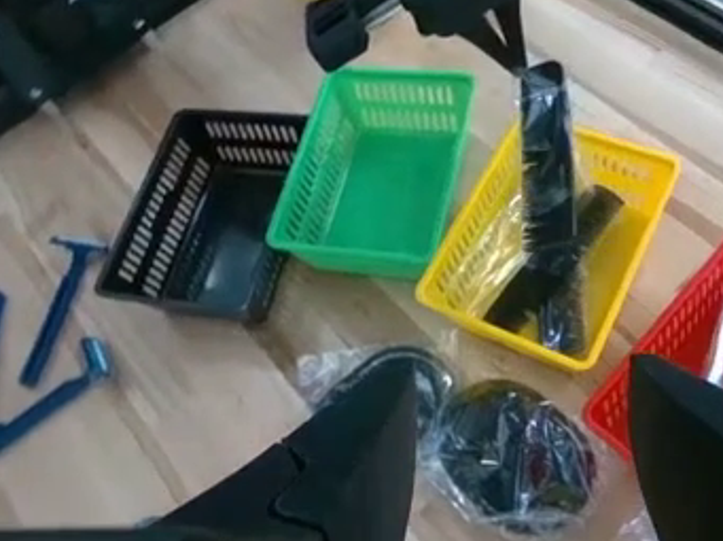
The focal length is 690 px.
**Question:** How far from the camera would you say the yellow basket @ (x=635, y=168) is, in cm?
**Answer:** About 44.6 centimeters.

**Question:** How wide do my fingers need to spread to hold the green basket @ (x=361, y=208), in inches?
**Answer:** About 4.4 inches.

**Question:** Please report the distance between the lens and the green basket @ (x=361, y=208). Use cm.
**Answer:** About 51.2 centimeters.

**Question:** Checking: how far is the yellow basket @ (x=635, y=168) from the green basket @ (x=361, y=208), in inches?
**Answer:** About 7.9 inches.

